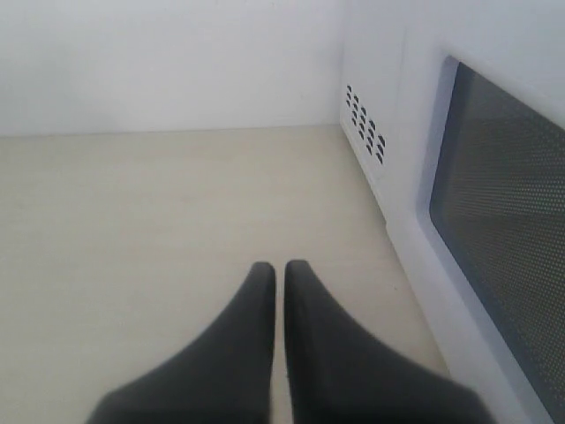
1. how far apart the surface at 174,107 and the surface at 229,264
31.4cm
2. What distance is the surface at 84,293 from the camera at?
37.3cm
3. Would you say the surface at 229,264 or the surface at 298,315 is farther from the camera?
The surface at 229,264
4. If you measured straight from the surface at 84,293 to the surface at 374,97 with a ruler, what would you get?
33.1cm
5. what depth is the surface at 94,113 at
62.9cm
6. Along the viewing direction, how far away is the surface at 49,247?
42.6cm
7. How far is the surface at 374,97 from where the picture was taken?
44.9cm
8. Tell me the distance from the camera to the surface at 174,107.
63.2cm
